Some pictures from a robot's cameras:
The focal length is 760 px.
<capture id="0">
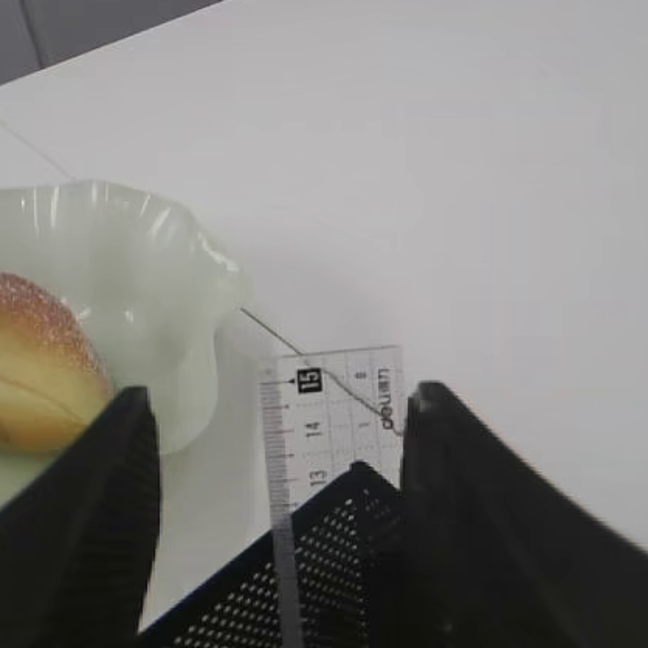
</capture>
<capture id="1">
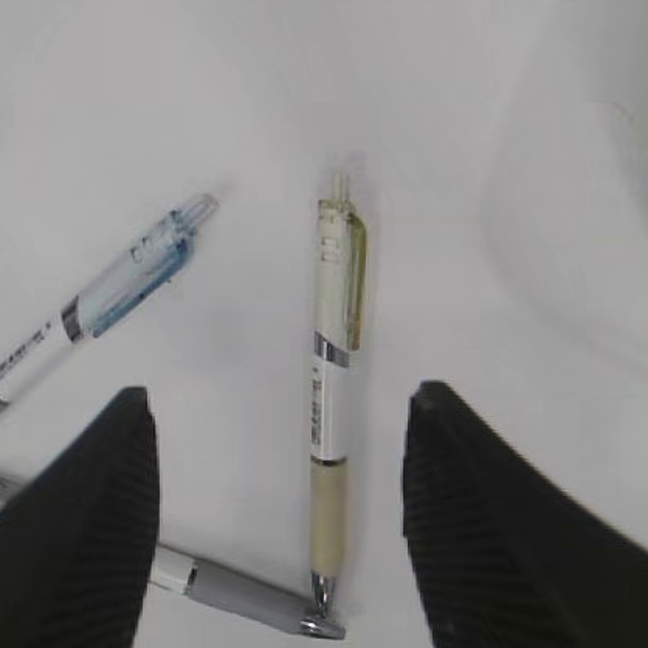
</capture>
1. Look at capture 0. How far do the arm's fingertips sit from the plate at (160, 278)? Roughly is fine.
The plate at (160, 278) lies roughly 10 in from the fingertips.
